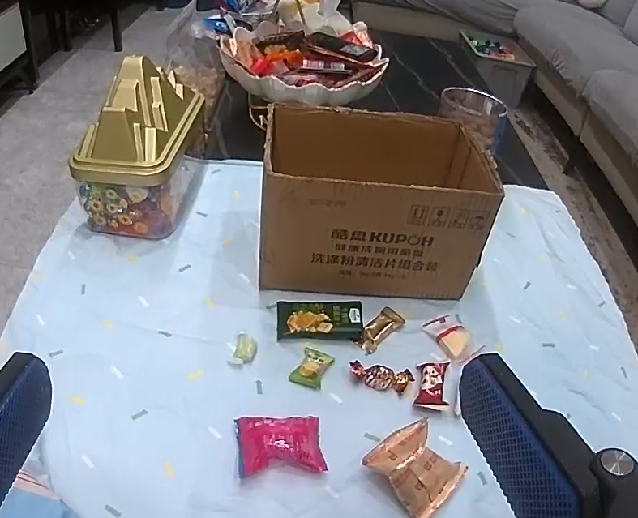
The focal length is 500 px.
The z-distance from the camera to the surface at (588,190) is 152.9 centimetres.
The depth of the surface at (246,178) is 68.4 centimetres.
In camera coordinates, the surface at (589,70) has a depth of 134.6 centimetres.
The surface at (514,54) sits 185.6 centimetres from the camera.
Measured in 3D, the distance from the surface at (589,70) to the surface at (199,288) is 143.7 centimetres.
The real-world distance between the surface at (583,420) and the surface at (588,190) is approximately 132.1 centimetres.
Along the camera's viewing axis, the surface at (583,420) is 45.0 centimetres out.
